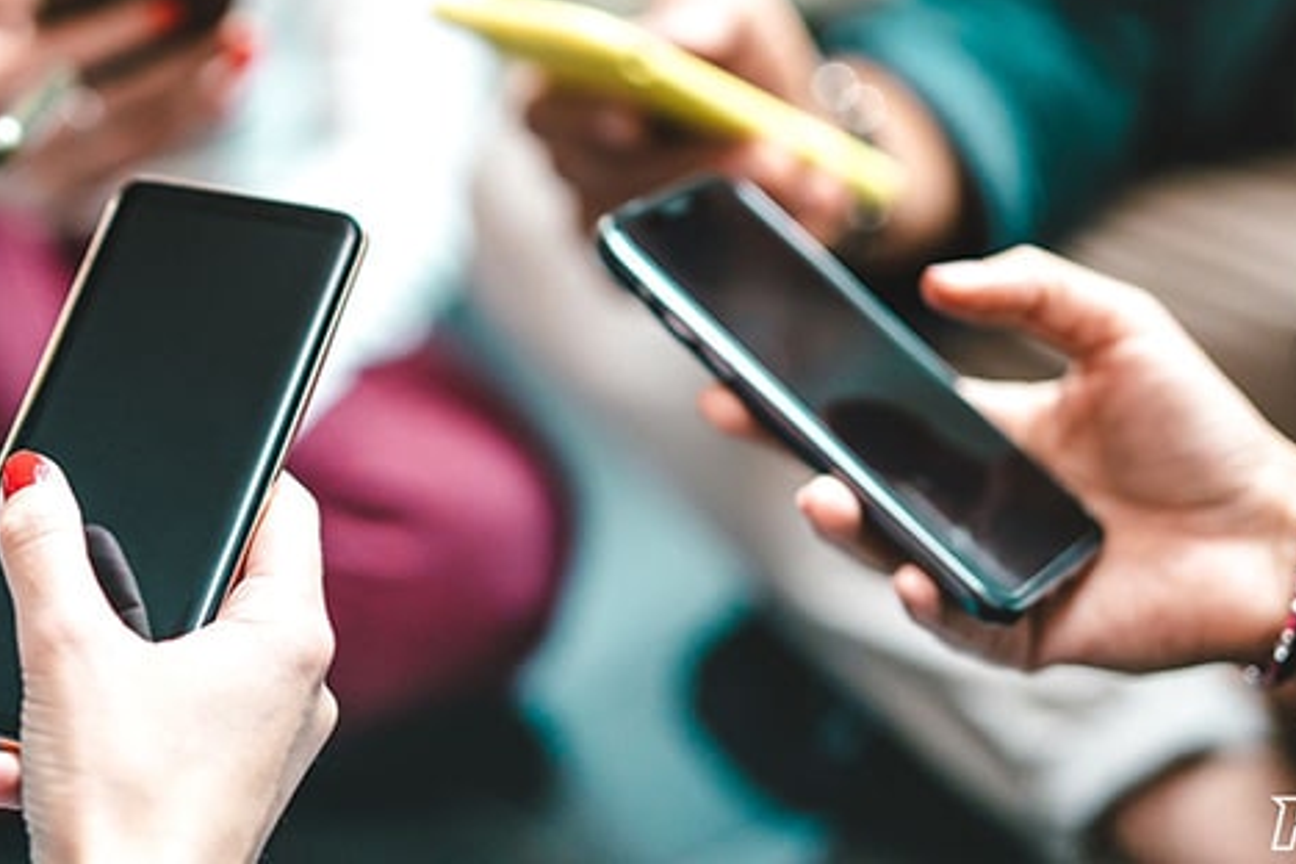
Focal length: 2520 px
- the yellow phone case size along longest axis (metres): 0.141
- the black smartphone located at 153,425 vs the yellow phone case nearer: black smartphone
- est. distance the yellow phone case located at 668,78 to the black smartphone located at 153,425 (metres): 0.202
